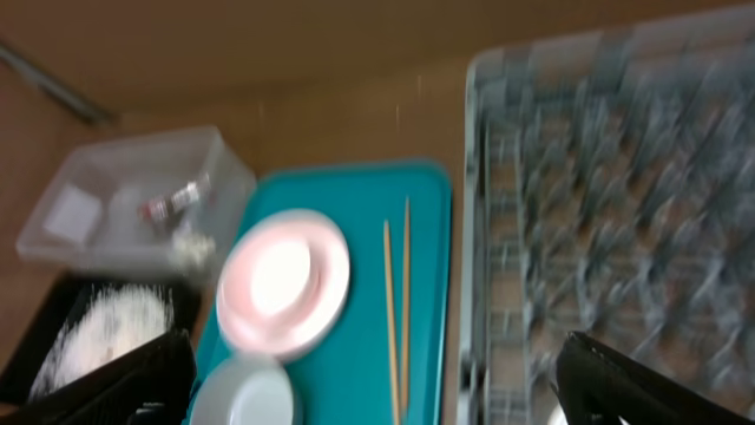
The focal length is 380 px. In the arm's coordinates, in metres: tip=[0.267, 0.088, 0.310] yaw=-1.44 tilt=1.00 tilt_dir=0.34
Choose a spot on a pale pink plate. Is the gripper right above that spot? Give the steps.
Pale pink plate: at (284, 276)
Spot straight below the gripper: (467, 408)
Error right in the picture ≈ -0.216 m
Error up in the picture ≈ 0.154 m
Picture right, in the arm's axes = (cos(yaw), sin(yaw)) = (cos(-1.44), sin(-1.44)) = (0.130, -0.991)
Picture up, in the arm's axes = (-sin(yaw), cos(yaw)) = (0.991, 0.130)
Move = error right × picture right + error up × picture up = -0.216 × (0.130, -0.991) + 0.154 × (0.991, 0.130) = (0.125, 0.234) m
New position = tip + move = (0.267, 0.088) + (0.125, 0.234) = (0.392, 0.322) m
Distance to move = √(0.125² + 0.234²) = 0.265 m
Lined up (within 0.02 m)? 0.265 ≥ 0.02, so no
